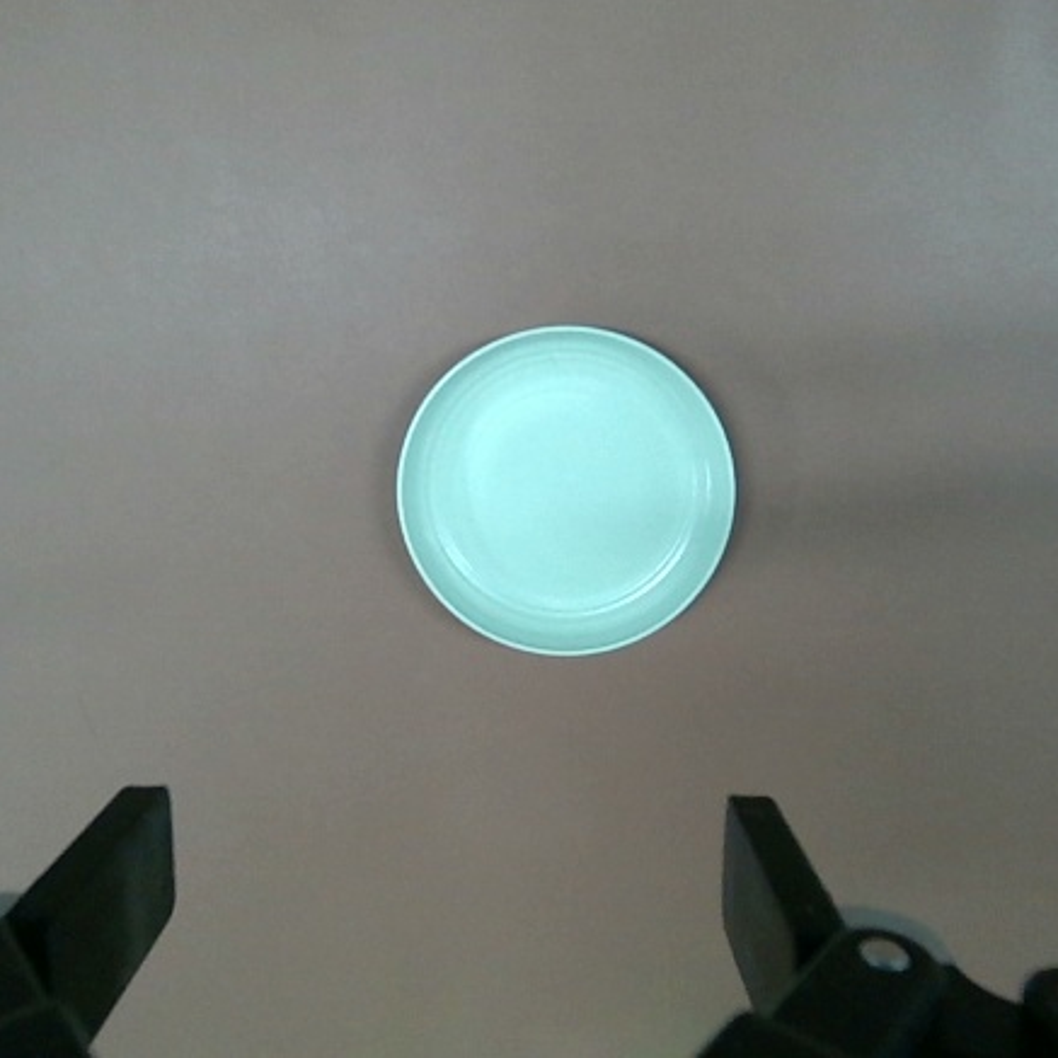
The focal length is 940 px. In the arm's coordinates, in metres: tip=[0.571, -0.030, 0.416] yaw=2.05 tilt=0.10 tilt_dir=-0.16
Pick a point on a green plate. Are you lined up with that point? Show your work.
Green plate: pixel (567, 490)
Spot straight below the gripper: (531, 475)
Gap right in the image: about 0.021 m
Gap up in the image: about -0.009 m
Image right, in the arm's axes = (cos(yaw), sin(yaw)) = (cos(2.05), sin(2.05)) = (-0.461, 0.887)
Image up, in the arm's axes = (-sin(yaw), cos(yaw)) = (-0.887, -0.461)
Move = gap right * image right + gap up * image up = 0.021 * (-0.461, 0.887) + (-0.009) * (-0.887, -0.461) = (-0.002, 0.023) m
New position = tip + move = (0.571, -0.030) + (-0.002, 0.023) = (0.569, -0.007) m
Distance to move = sqrt((-0.002)^2 + 0.023^2) = 0.023 m
Lined up (within 0.02 m)? 0.023 >= 0.02, so no
